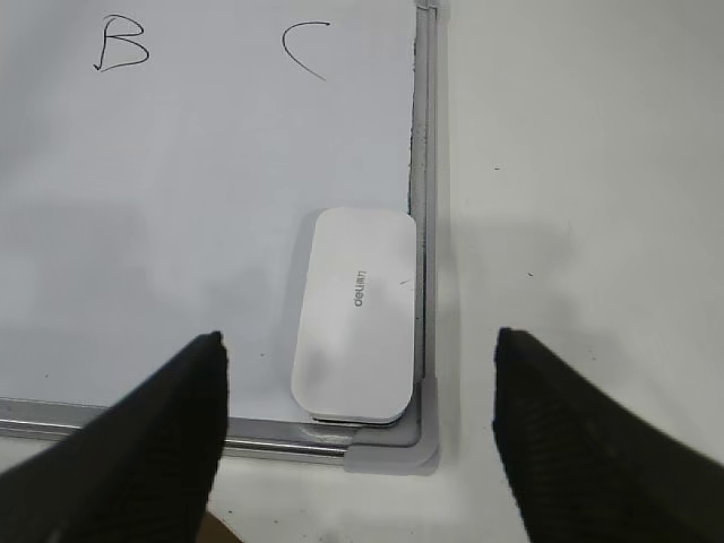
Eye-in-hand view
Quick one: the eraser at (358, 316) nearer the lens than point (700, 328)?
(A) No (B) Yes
(B)
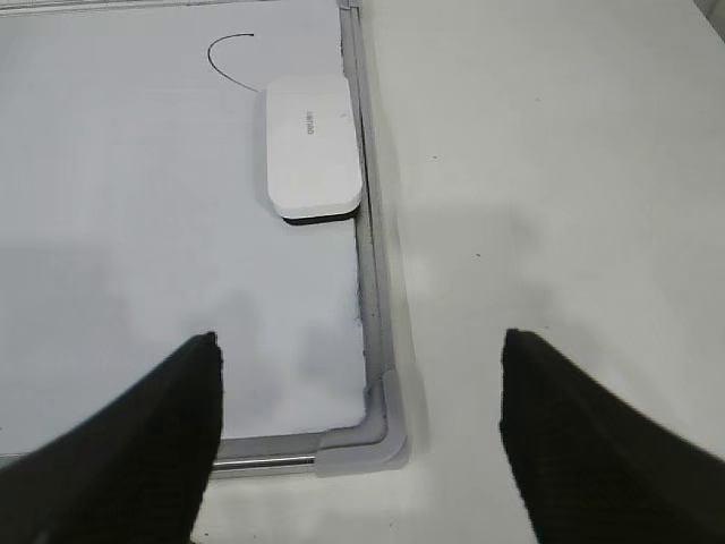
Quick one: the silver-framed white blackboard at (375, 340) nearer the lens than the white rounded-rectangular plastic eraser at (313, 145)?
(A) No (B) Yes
(B)
